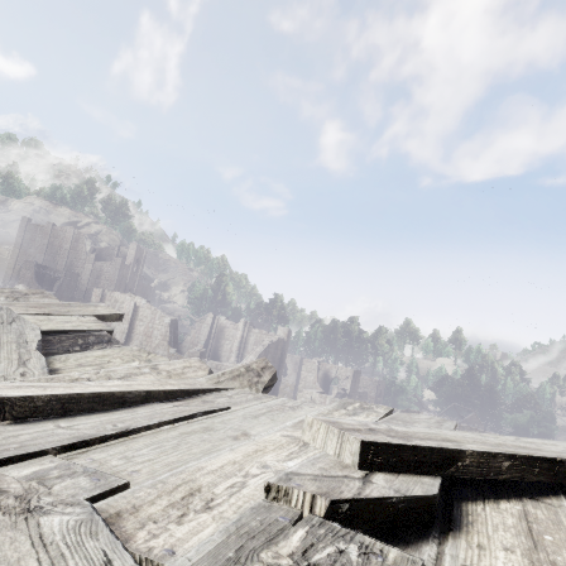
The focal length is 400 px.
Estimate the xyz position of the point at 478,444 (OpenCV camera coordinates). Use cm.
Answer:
(112, 95, 249)

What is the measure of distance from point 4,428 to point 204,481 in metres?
1.29

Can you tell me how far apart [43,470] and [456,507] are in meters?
1.99

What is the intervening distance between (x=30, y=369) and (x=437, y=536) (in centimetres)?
392

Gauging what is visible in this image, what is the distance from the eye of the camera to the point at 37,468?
69.2 inches

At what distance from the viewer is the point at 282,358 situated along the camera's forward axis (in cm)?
4510

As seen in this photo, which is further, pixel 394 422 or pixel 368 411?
pixel 368 411

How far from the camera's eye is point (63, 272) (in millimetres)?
59585

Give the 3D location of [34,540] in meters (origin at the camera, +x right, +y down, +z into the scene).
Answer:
(-0.75, 0.77, 1.13)

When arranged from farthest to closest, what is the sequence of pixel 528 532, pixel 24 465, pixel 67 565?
pixel 528 532
pixel 24 465
pixel 67 565

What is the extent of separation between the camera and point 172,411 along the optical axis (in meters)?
3.20

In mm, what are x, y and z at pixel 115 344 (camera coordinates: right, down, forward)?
(-2416, 893, 5545)

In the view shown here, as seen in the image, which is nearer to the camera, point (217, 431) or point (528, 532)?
point (528, 532)

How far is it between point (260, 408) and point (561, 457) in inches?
90.6

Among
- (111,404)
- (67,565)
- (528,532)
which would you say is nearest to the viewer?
(67,565)

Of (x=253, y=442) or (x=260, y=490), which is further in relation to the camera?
(x=253, y=442)

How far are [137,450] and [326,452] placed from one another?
1089 mm

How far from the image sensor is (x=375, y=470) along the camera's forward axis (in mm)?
1963

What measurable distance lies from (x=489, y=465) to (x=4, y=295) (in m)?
6.50

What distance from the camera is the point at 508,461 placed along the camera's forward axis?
7.64ft

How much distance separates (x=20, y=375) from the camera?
3.76 meters

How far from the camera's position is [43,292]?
21.3ft

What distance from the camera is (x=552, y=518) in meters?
2.11
